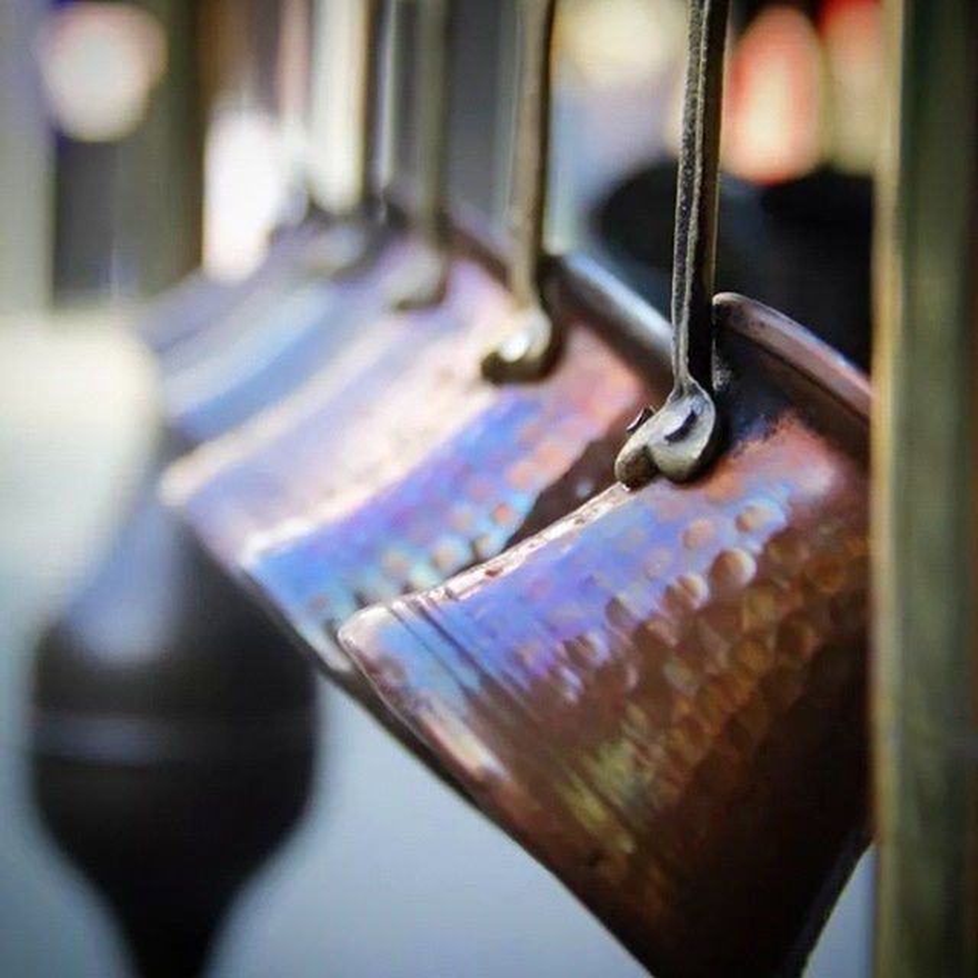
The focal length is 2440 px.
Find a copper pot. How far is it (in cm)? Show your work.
Position in the image: (676, 677)
Edges: (602, 916), (786, 320)
Size in pixels = √((786 − 602)² + (916 − 320)²) = 624 px
Real size ≈ 8.0 cm
Depth = focal length × real size / size in pixels = 2440 × 8.0 / 624 = 31.3 cm
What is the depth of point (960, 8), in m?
0.273
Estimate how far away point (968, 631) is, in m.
0.279
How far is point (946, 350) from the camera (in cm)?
27.6
